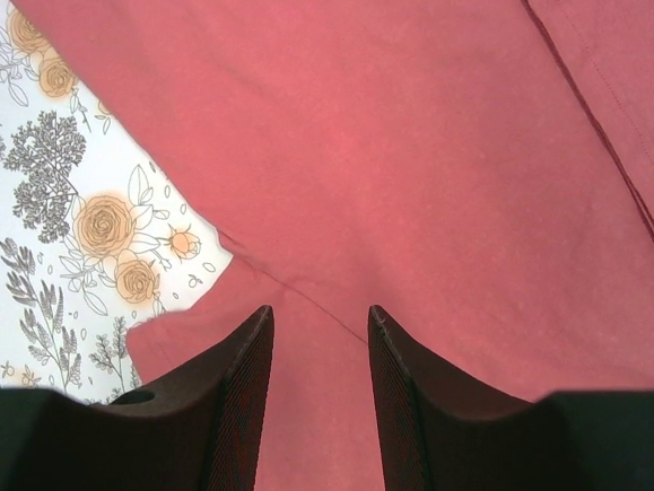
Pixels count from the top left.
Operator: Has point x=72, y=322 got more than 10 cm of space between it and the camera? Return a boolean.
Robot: true
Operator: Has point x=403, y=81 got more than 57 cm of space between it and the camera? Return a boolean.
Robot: false
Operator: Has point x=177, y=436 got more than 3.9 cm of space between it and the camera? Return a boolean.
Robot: true
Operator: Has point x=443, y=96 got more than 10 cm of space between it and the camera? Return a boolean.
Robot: true
